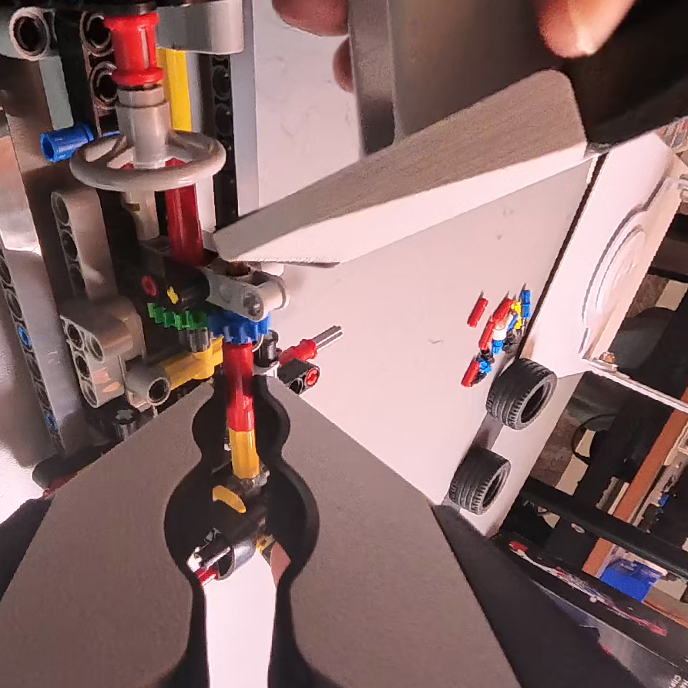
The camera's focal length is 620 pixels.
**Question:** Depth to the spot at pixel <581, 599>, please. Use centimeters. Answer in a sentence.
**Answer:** The distance from the camera to the spot at pixel <581, 599> is 52.2 cm.

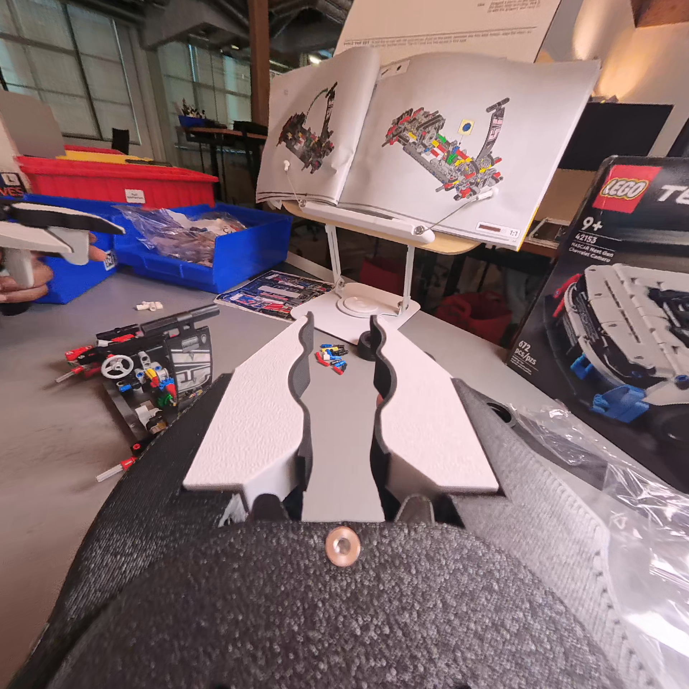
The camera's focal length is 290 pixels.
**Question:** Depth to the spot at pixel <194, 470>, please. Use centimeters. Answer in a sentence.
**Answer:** The distance from the camera to the spot at pixel <194, 470> is 6.5 cm.

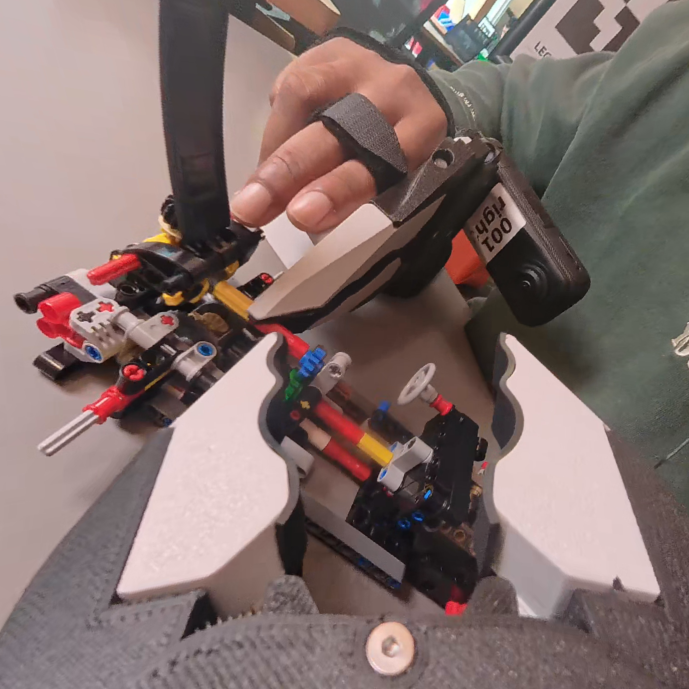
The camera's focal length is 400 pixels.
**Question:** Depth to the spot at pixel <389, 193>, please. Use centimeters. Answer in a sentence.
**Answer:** The distance from the camera to the spot at pixel <389, 193> is 16.5 cm.

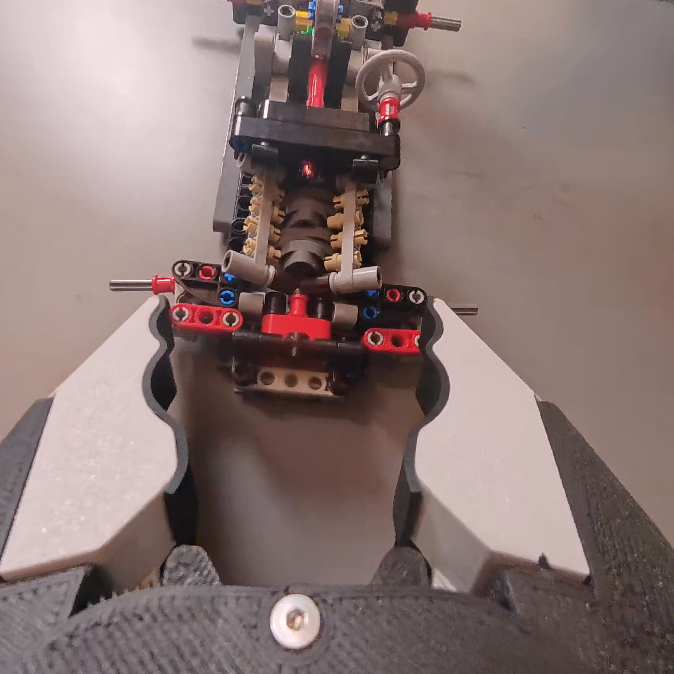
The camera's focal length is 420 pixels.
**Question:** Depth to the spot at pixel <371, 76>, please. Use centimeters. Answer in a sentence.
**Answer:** The distance from the camera to the spot at pixel <371, 76> is 14.8 cm.

